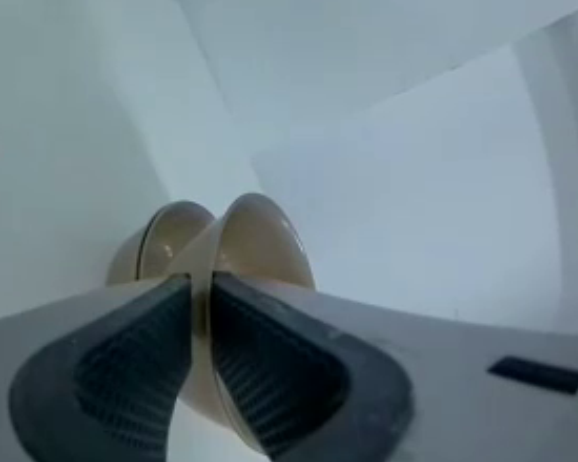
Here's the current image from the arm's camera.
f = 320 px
nearest to cam (the point at <19, 208>|the point at <375, 34>) - The point at <19, 208>
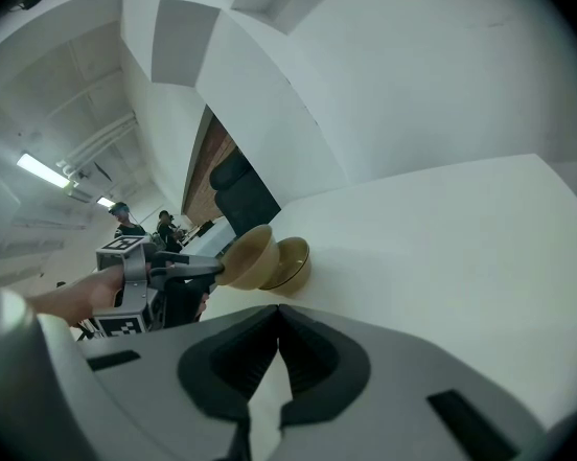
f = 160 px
nearest to cam (the point at <191, 299>|the point at <193, 102>) - The point at <191, 299>
